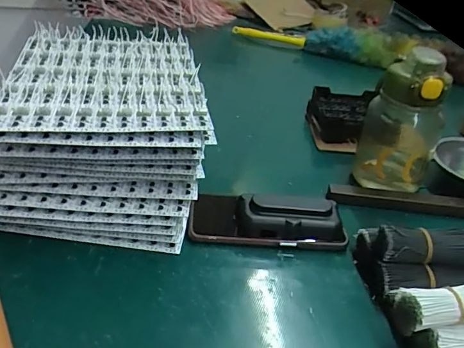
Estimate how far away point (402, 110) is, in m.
0.480
